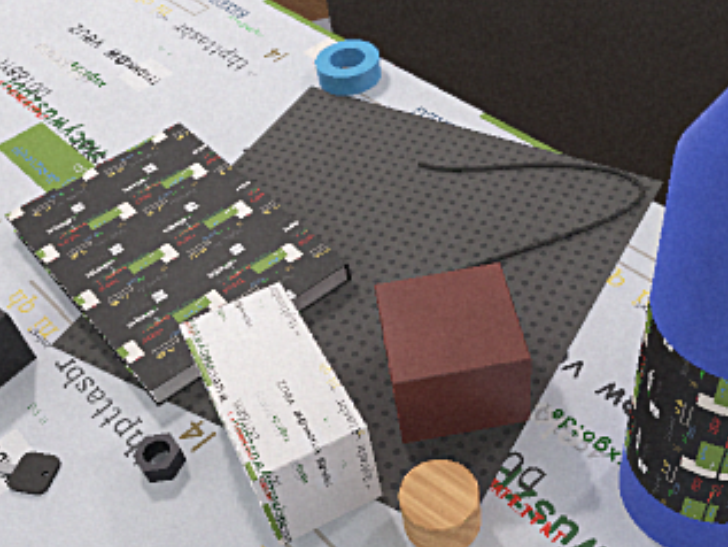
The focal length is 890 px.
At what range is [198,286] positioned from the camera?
0.628m

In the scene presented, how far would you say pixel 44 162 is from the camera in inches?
30.80

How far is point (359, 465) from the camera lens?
0.483m

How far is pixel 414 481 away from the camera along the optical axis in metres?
0.484

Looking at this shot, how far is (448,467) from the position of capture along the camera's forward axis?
0.487 m

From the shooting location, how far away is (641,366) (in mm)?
415

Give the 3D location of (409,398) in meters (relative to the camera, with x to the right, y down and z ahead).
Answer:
(0.026, 0.072, 0.505)

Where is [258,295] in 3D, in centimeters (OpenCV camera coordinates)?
(-6.3, 1.4, 53.8)

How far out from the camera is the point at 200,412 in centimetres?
57.4

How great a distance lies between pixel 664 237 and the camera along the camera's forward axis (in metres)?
0.356

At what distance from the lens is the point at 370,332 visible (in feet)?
1.977

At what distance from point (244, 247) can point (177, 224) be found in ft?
0.203

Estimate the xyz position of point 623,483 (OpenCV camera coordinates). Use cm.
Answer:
(14.4, 11.7, 48.4)
